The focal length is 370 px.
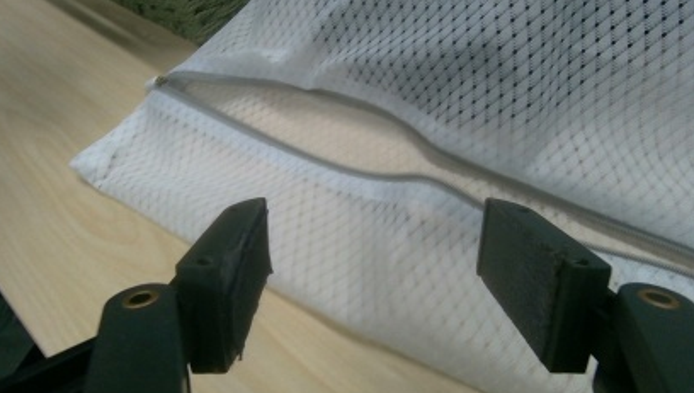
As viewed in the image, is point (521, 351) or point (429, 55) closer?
point (521, 351)

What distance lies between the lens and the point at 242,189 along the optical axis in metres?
0.209

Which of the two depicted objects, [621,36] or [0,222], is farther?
[0,222]

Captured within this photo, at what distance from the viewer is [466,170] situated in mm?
197

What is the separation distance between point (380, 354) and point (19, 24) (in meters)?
0.427

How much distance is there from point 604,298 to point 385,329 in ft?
0.344

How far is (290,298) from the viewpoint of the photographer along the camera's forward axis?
0.177m

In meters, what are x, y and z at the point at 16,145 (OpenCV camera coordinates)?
(-0.234, -0.036, 0.257)

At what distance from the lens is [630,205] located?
17.1 cm

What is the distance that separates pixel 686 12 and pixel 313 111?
18.0 cm

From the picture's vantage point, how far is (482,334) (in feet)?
0.507

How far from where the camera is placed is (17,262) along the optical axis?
207 millimetres

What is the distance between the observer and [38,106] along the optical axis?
275 millimetres

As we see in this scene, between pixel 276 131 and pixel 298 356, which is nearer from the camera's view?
pixel 298 356

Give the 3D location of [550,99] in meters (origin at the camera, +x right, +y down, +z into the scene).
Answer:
(0.100, -0.048, 0.183)

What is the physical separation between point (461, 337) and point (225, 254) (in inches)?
4.75

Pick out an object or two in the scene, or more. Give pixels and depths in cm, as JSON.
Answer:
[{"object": "zipper", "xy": [339, 164], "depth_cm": 20.9}]

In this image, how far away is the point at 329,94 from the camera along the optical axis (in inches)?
9.09
